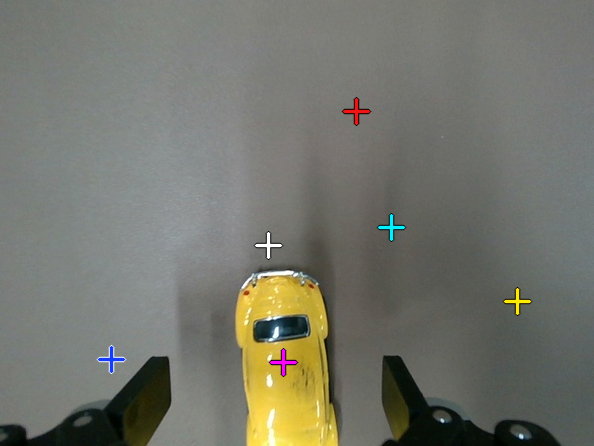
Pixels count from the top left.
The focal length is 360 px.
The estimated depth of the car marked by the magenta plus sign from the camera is 16.0 centimeters.
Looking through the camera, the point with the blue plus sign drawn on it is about 19.0 centimeters away.
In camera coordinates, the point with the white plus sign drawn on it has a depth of 19.1 centimeters.
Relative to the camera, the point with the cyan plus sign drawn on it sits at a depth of 19.4 centimeters.
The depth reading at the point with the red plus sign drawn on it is 18.9 centimeters.
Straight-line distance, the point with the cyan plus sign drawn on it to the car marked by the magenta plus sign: 9.0 centimeters.
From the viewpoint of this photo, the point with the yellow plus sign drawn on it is 20.1 centimeters away.
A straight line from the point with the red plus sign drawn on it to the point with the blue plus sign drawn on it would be 18.5 centimeters long.
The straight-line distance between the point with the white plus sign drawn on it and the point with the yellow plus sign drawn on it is 14.3 centimeters.
